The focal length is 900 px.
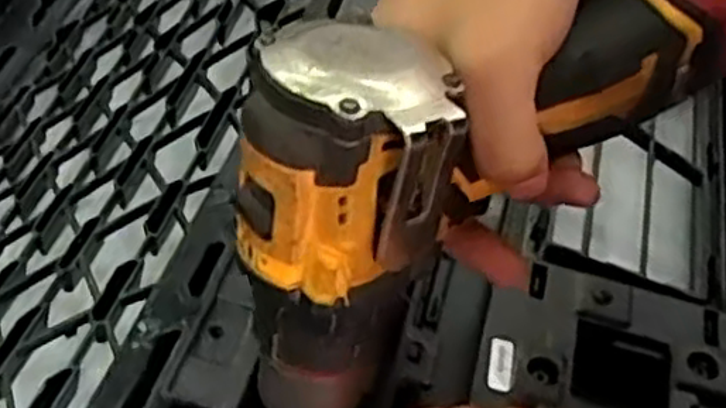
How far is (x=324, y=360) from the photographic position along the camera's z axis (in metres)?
0.305

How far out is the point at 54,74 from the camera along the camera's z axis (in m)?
0.636

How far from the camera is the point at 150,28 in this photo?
64.4 cm

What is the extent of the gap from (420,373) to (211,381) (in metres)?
0.109

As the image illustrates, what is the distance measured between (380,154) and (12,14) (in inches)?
19.59

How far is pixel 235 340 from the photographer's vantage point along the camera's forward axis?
40.2 centimetres

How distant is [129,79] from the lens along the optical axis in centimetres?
60.0

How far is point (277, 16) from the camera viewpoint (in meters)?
0.599

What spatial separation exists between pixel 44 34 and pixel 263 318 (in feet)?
1.436

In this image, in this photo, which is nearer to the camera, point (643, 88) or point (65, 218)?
point (643, 88)

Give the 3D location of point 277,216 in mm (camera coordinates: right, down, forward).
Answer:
(-25, 4, 266)

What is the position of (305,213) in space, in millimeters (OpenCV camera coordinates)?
(-17, 3, 264)

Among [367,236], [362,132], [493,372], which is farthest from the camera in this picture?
[493,372]

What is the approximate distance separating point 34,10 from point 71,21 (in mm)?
32

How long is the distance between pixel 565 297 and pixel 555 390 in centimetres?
6.1

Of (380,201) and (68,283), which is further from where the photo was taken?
(68,283)

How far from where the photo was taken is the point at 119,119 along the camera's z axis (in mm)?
560

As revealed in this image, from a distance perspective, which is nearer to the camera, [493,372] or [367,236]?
[367,236]

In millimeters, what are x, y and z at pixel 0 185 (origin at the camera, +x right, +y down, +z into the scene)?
(-230, -11, 558)

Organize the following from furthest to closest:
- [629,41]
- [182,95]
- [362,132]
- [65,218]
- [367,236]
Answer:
[182,95] → [65,218] → [629,41] → [367,236] → [362,132]

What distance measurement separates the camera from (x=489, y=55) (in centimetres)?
27.5

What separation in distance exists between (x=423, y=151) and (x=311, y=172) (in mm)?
33

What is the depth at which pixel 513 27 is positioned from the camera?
0.278m
